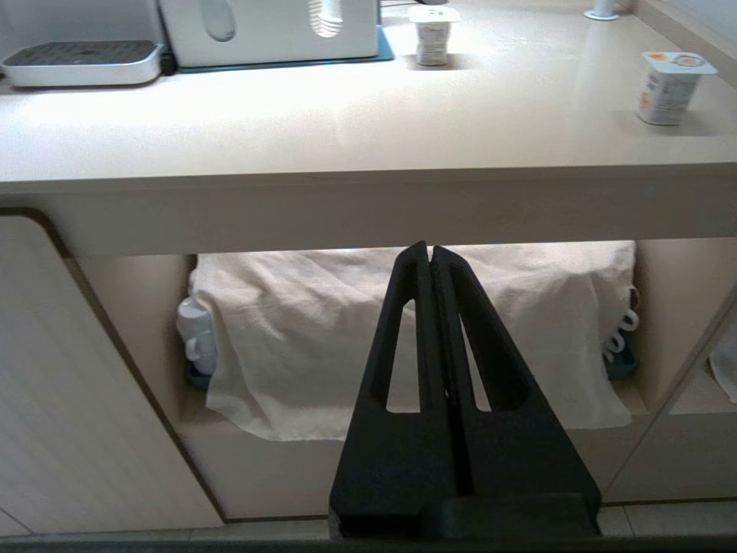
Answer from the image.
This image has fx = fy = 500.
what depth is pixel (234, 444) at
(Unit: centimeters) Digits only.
86.7
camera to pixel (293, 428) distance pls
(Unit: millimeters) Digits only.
837
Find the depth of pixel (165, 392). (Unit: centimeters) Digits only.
79.5
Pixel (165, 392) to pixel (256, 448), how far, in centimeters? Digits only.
18.8
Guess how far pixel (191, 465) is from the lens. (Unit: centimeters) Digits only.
89.8
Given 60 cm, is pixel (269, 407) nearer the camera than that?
no
